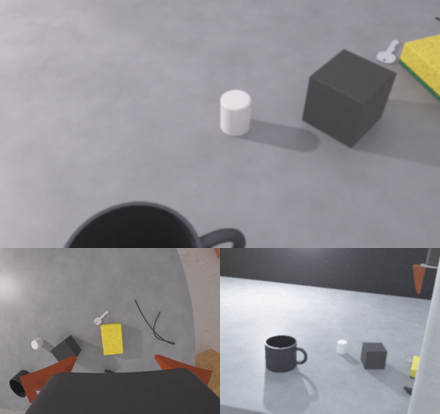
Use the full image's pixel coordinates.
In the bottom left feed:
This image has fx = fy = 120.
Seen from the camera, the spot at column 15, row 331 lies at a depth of 37.4 centimeters.
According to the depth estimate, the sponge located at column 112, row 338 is 35.2 centimeters from the camera.
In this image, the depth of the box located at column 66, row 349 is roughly 32.6 centimeters.
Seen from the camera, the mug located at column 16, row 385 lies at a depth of 38.0 centimeters.
